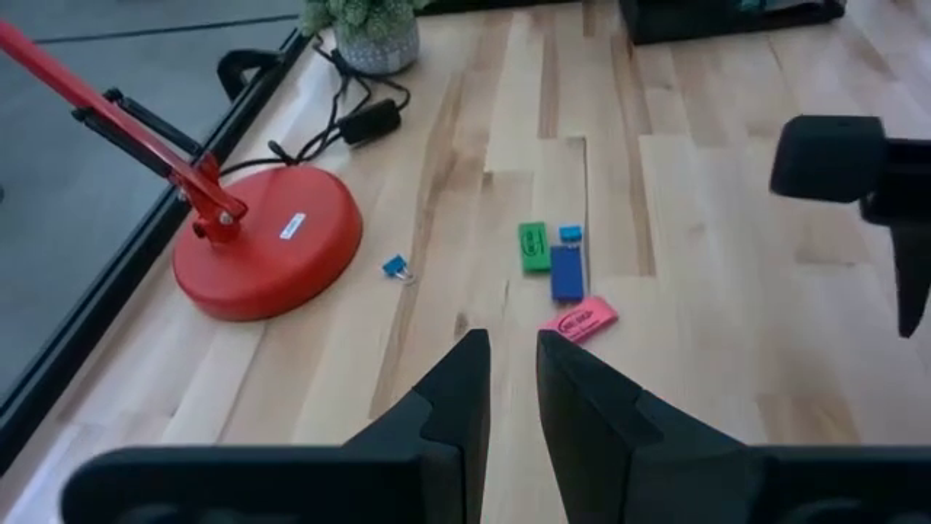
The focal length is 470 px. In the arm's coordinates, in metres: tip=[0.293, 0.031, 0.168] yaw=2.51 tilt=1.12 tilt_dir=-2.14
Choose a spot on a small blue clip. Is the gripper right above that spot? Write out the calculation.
Small blue clip: pixel (396, 270)
Going straight down, the gripper lands: below the image
Error right in the image ≈ -0.084 m
Error up in the image ≈ 0.178 m
Image right, in the arm's axes = (cos(yaw), sin(yaw)) = (cos(2.51), sin(2.51)) = (-0.807, 0.590)
Image up, in the arm's axes = (-sin(yaw), cos(yaw)) = (-0.590, -0.807)
Move = error right × image right + error up × image up = -0.084 × (-0.807, 0.590) + 0.178 × (-0.590, -0.807) = (-0.037, -0.193) m
Goal = tip + move = (0.293, 0.031) + (-0.037, -0.193) = (0.256, -0.162) m
Length of the move = √((-0.037)² + (-0.193)²) = 0.197 m
Lined up (within 0.02 m)? 0.197 ≥ 0.02, so no
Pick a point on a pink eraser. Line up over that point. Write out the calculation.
Pink eraser: pixel (582, 319)
Going straight down, the gripper lands: below the image
Error right in the image ≈ 0.041 m
Error up in the image ≈ 0.119 m
Image right, in the arm's axes = (cos(yaw), sin(yaw)) = (cos(2.51), sin(2.51)) = (-0.807, 0.590)
Image up, in the arm's axes = (-sin(yaw), cos(yaw)) = (-0.590, -0.807)
Move = error right × image right + error up × image up = 0.041 × (-0.807, 0.590) + 0.119 × (-0.590, -0.807) = (-0.103, -0.072) m
Goal = tip + move = (0.293, 0.031) + (-0.103, -0.072) = (0.190, -0.041) m
Length of the move = √((-0.103)² + (-0.072)²) = 0.126 m
Lined up before the move (within 0.02 m)? 0.126 ≥ 0.02, so no
